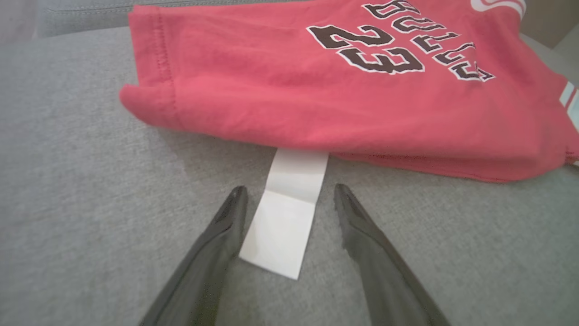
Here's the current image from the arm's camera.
### Straight-line distance, the spot at (x=52, y=140) to the spot at (x=59, y=124)? (in centimetres)
1.2 centimeters

### How far back from the lens is the spot at (x=443, y=177)? (in centimetres)
13.6 centimeters

### how far away is the spot at (x=418, y=146) from the camera in this shot
(in centimetres)
11.8 centimeters

### how much further is the spot at (x=475, y=203) than the spot at (x=52, y=140) from the cam
(in centimetres)
2.1 centimeters

### In this picture, how far from the camera is the spot at (x=297, y=175)? (in centimetres)
11.3 centimeters

### Can you tell if the spot at (x=59, y=124) is more than 5 centimeters away from the camera?
Yep

